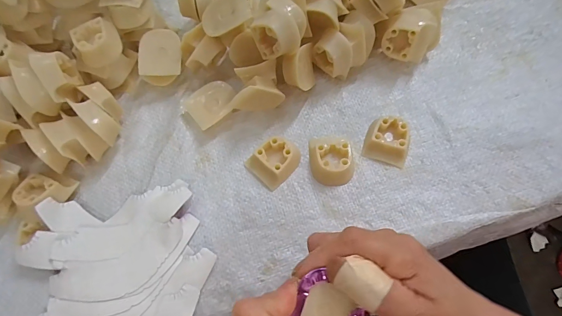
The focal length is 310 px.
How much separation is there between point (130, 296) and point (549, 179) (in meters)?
0.364

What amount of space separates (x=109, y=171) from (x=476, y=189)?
0.331 metres

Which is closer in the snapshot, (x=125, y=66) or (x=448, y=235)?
(x=448, y=235)

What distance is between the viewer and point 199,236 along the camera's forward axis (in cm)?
26.7

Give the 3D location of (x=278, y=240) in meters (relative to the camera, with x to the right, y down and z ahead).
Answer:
(-0.003, 0.070, 0.264)

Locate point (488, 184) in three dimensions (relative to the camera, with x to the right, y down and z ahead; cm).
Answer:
(18.0, 2.3, 27.5)

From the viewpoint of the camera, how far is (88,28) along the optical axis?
279 mm

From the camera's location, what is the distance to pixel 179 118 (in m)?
0.305

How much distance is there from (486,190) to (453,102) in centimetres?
8.9

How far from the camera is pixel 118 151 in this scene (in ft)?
0.977

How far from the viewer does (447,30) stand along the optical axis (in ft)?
1.101

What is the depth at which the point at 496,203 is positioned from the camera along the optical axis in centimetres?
26.9

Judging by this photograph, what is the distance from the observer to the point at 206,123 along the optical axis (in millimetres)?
290

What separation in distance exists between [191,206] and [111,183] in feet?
0.264

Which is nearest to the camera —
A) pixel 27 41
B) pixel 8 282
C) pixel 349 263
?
pixel 349 263

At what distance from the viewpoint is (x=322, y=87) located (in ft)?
1.041

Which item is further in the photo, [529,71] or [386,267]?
[529,71]

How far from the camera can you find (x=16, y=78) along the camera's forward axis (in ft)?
0.830

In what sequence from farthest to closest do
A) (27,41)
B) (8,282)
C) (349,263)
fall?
(27,41) > (8,282) > (349,263)

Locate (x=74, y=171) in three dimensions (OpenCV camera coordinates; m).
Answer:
(-0.193, 0.012, 0.288)

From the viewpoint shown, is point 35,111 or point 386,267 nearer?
point 386,267

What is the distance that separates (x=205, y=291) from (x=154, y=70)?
20.6 centimetres

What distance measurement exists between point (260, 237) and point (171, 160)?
4.34 inches
